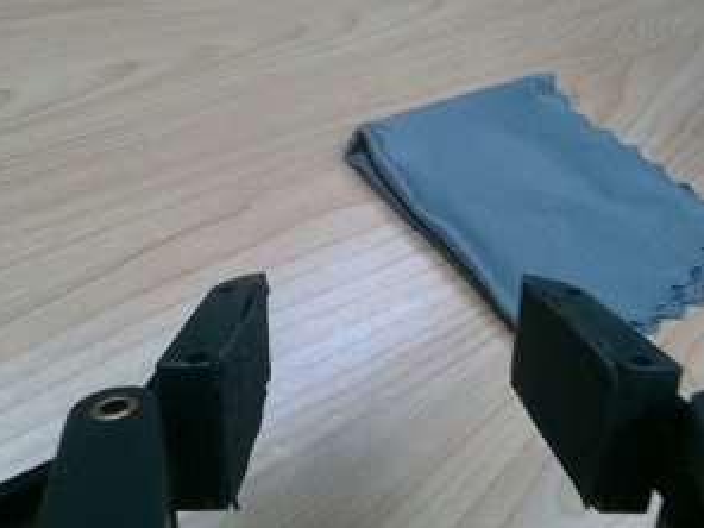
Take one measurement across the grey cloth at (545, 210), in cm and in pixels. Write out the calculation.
Real span ≈ 12.3 cm
Edges: (409, 112), (684, 311)
Apparent span = √((684 - 409)² + (311 - 112)²) = 339 px
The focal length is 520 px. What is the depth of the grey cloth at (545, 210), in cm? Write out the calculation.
Depth = focal length × real span / apparent span = 520 × 12.3 / 339 = 18.9 cm
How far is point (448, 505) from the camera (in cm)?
12.2
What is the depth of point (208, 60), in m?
0.224
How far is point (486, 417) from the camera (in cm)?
13.8
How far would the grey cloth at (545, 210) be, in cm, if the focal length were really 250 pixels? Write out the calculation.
Depth = focal length × real span / apparent span = 250 × 12.3 / 339 = 9.1 cm
